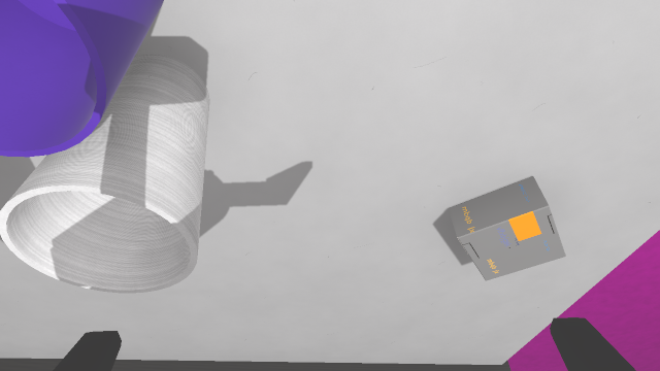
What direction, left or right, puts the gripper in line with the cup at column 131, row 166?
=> Left.
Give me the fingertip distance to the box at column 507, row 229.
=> ~263 millimeters.
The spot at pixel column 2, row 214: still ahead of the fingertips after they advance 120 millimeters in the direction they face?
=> Nope.
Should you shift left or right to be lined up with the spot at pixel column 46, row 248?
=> Left.
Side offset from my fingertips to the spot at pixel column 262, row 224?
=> Left by 56 millimeters.
